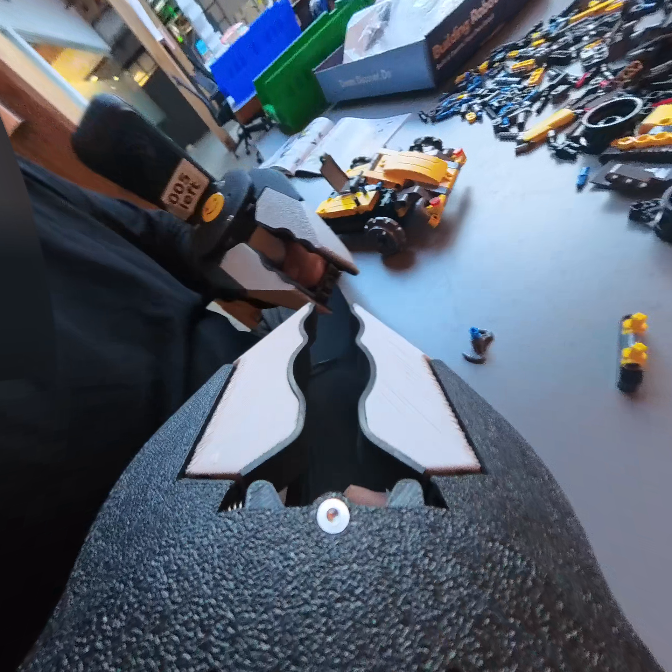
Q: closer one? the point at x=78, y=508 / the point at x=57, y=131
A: point at x=78, y=508
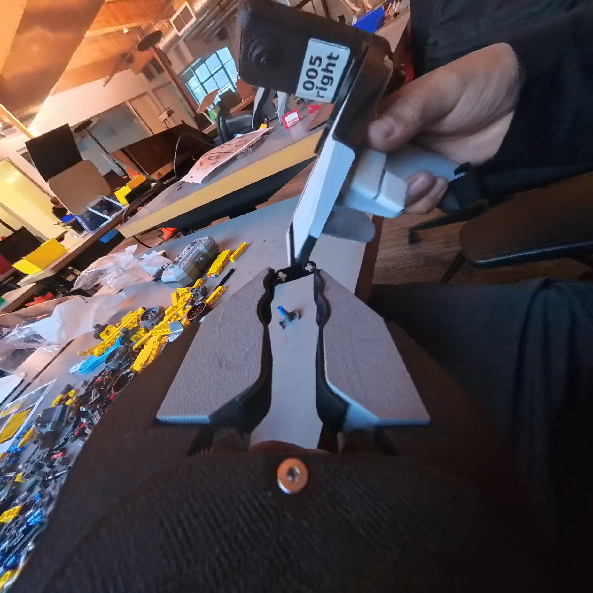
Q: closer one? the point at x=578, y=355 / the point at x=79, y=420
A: point at x=578, y=355
